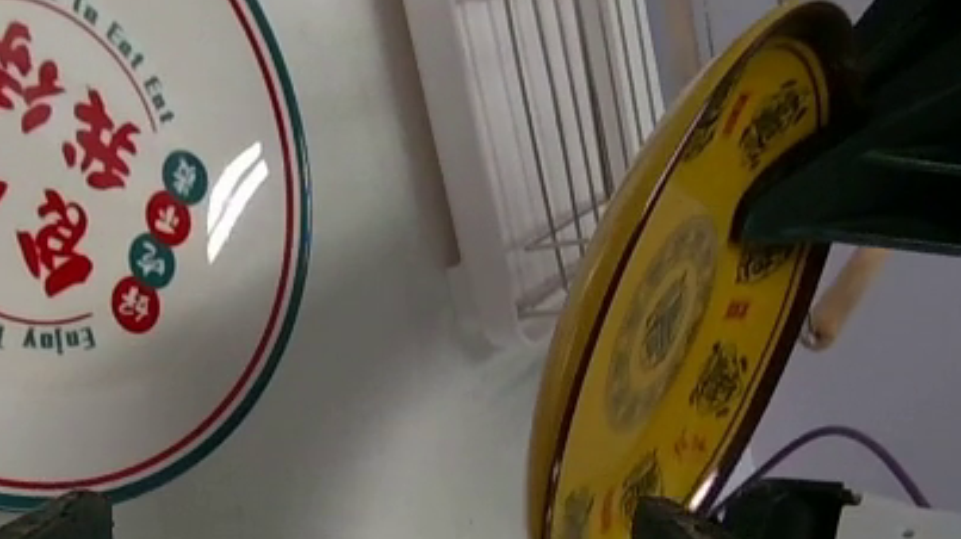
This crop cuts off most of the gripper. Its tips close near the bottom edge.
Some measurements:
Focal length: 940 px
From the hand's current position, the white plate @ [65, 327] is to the left.
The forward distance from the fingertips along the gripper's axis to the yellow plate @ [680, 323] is ten centimetres.
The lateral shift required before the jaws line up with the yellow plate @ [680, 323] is eight centimetres right.
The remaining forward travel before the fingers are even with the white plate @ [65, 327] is eleven centimetres.
